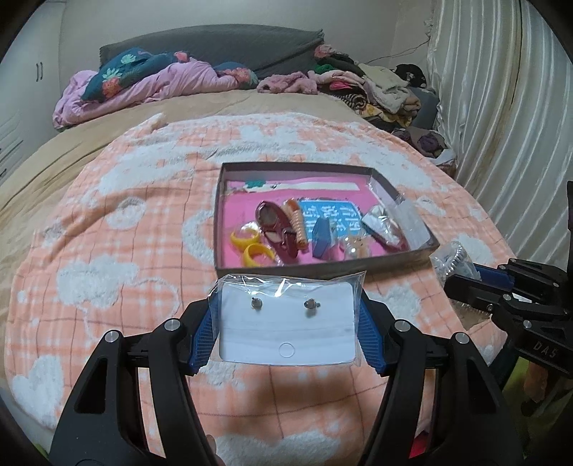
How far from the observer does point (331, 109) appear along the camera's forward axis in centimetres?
102.1

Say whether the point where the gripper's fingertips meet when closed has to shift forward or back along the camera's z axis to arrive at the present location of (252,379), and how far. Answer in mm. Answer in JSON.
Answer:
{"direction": "forward", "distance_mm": 34}

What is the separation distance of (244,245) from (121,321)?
6.74 inches

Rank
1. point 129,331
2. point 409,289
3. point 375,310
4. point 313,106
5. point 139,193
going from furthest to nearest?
1. point 313,106
2. point 139,193
3. point 409,289
4. point 129,331
5. point 375,310

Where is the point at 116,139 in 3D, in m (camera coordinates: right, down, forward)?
(-0.550, -0.286, 0.516)

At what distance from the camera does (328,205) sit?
35.5cm

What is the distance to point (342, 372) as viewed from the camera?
177 mm

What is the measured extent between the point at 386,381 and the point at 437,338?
0.515ft

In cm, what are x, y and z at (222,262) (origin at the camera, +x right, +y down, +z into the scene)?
(-7.3, 4.0, 24.7)

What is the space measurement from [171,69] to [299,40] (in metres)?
1.230

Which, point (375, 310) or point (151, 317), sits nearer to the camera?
point (375, 310)

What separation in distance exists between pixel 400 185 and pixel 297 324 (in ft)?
1.546

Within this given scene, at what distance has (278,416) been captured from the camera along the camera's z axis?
0.142 metres

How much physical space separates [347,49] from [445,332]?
94.91 inches

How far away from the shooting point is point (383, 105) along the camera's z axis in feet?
4.825

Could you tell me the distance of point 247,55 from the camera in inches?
58.87

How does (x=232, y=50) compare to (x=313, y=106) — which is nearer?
(x=313, y=106)

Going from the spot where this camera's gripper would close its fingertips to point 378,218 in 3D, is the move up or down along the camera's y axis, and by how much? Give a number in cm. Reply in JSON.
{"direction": "up", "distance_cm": 5.0}

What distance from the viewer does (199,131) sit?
0.575m

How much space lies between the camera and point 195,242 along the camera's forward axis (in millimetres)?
270

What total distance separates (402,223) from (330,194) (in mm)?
145

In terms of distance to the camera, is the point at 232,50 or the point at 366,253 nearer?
the point at 366,253

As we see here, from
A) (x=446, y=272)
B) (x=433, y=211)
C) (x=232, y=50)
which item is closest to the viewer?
(x=446, y=272)

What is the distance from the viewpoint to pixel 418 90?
146.2 cm

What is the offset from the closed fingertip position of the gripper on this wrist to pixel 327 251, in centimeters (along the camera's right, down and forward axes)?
(5.1, -0.6, 13.2)

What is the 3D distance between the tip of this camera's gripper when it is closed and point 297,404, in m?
0.126

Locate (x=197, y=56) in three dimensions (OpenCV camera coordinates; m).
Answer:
(-0.771, -1.488, 1.366)
